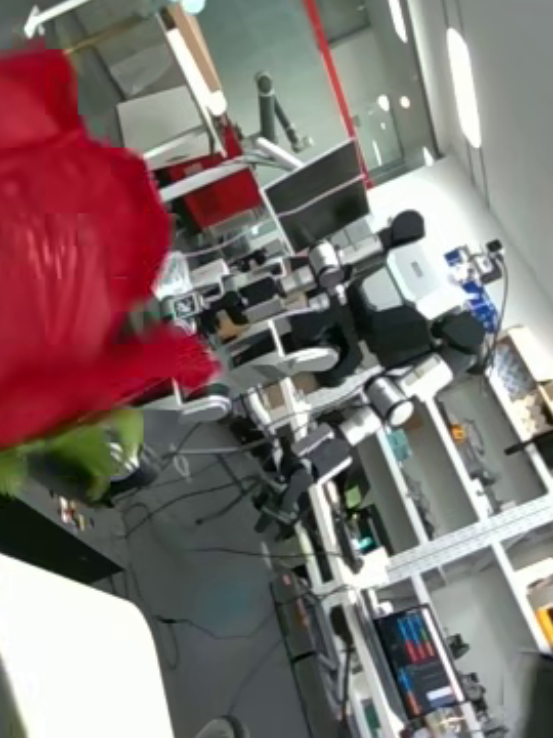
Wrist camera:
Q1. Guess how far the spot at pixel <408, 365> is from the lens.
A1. 2.27 meters.

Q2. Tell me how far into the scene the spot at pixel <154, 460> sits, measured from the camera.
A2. 2.75 meters.

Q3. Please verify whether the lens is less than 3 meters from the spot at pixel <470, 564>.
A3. Nope.

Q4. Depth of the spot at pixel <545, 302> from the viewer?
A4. 6.68 meters.

